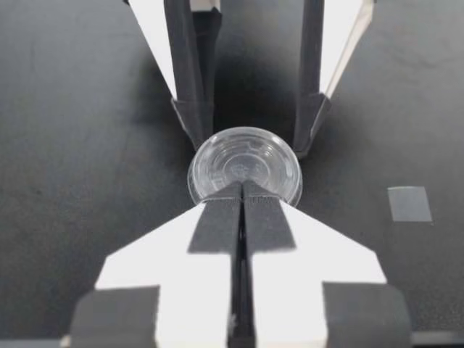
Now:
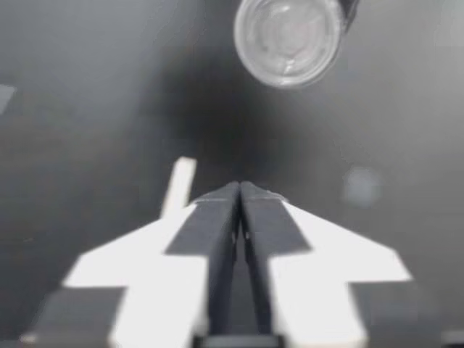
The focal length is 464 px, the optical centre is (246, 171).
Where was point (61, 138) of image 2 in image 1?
[37, 220]
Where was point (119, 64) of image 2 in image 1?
[92, 105]
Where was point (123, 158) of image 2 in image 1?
[115, 226]
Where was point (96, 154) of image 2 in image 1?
[82, 229]
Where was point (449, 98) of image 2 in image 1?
out of view
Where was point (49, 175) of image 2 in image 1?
[29, 271]
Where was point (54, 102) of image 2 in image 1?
[23, 175]
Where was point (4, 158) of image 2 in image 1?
out of view
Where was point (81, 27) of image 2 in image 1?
[40, 71]
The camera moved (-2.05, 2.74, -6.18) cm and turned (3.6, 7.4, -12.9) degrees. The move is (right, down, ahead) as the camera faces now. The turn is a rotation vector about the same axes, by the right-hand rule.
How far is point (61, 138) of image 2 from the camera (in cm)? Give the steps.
In image 1: (37, 220)
Lens distortion: small
Corrected for the turn = (37, 220) rotated by (-3.6, -7.4, 12.9) degrees = (-51, 195)
Disparity in x = -51 - 61 = -112 px
Pixels from centre = -51 - 246 = -297 px
Depth = (focal length * move right - pixels from centre * move ahead) / disparity = (464 * (-2.05) - (-297) * (-6.18)) / (-112) = (-951.2 - 1835.46) / (-112) = -2786.66 / (-112) = 24.9 cm
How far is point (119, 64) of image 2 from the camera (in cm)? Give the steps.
In image 1: (92, 105)
Lens distortion: small
Corrected for the turn = (92, 105) rotated by (-3.6, -7.4, 12.9) degrees = (41, 91)
Disparity in x = 41 - 119 = -78 px
Pixels from centre = 41 - 246 = -205 px
Depth = (focal length * move right - pixels from centre * move ahead) / disparity = (464 * (-2.05) - (-205) * (-6.18)) / (-78) = (-951.2 - 1266.9) / (-78) = -2218.1 / (-78) = 28.4 cm
